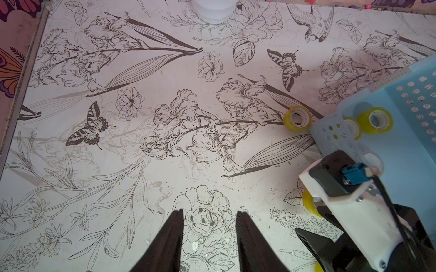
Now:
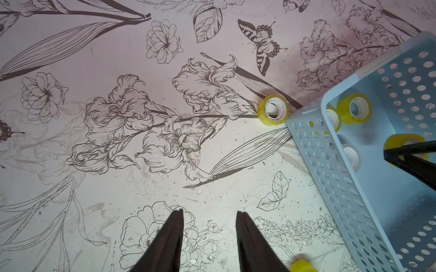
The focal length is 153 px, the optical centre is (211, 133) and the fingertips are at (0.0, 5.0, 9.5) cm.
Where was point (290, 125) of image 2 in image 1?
[313, 132]
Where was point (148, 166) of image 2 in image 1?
[195, 156]
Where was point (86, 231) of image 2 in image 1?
[148, 202]
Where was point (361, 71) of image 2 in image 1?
[372, 86]
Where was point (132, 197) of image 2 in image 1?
[182, 180]
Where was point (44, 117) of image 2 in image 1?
[128, 117]
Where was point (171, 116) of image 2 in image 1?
[213, 120]
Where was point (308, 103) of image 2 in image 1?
[329, 114]
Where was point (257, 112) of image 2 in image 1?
[283, 119]
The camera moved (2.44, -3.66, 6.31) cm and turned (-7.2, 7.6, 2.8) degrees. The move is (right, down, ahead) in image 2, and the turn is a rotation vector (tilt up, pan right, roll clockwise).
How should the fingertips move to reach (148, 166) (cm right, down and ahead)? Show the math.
Match in image 1: (195, 156)
Lens distortion: small
Corrected for the turn = (195, 156) rotated by (7.2, -7.6, -2.8) degrees = (175, 138)
Shift in y = 138 − 166 = -28 px
Pixels from centre = 138 − 133 = 5 px
Depth = (focal length × move down − pixels from centre × move ahead) / shift = (153 × (-3.66) − 5 × 6.31) / (-28) = (-559.98 − 31.55) / (-28) = -591.53 / (-28) = 21.1 cm
Right of the camera ≈ -8.6 cm
Down from the camera ≈ 4.3 cm
From the fingertips = (right, down, depth) − fingertips = (-8.6, 4.3, 21.1) − (0.0, 5.0, 9.5) = (-8.6, -0.7, 11.6) cm
If I closed now, would that point be between the fingertips? no
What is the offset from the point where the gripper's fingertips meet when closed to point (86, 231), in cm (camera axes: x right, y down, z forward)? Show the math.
Match in image 1: (148, 202)
Lens distortion: small
Corrected for the turn = (148, 202) rotated by (7.2, -7.6, -2.8) degrees = (130, 187)
Shift in x = 130 − 86 = 44 px
Pixels from centre = 130 − 211 = -81 px
Depth = (focal length × move right − pixels from centre × move ahead) / shift = (153 × 2.44 − (-81) × 6.31) / 44 = (373.32 − (-511.11)) / 44 = 884.43 / 44 = 20.1 cm
Right of the camera ≈ -16.3 cm
Down from the camera ≈ 12.2 cm
From the fingertips = (right, down, depth) − fingertips = (-16.3, 12.2, 20.1) − (0.0, 5.0, 9.5) = (-16.3, 7.2, 10.6) cm
If I closed now, would that point be between the fingertips? no
